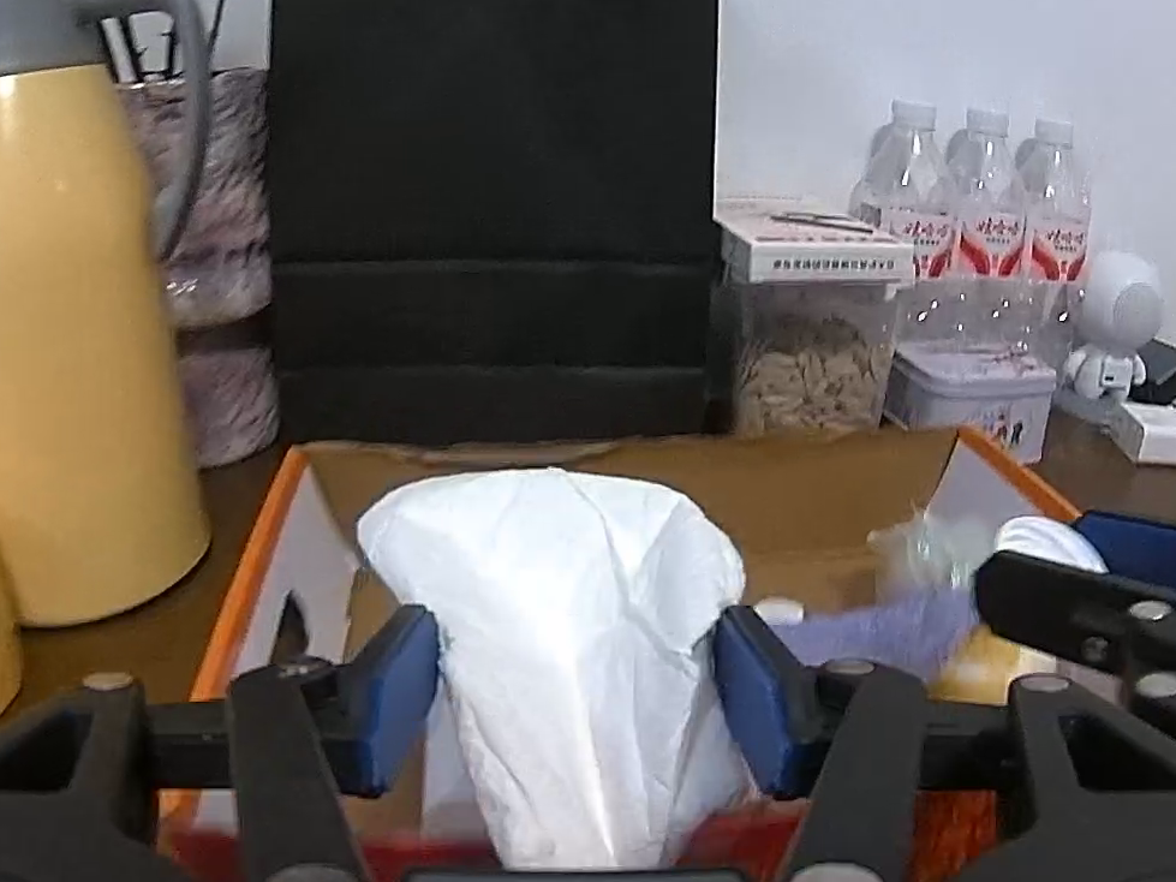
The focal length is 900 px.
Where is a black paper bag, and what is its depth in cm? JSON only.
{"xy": [499, 174], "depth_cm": 49.0}
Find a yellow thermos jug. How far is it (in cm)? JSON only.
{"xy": [36, 319], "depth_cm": 32.9}
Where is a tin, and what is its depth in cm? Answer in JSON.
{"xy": [973, 397], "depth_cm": 53.4}
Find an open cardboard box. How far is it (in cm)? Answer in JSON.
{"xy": [817, 481], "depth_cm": 43.2}
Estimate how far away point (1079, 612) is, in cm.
14.8
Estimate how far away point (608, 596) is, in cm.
15.1
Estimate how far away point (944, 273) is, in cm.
59.4
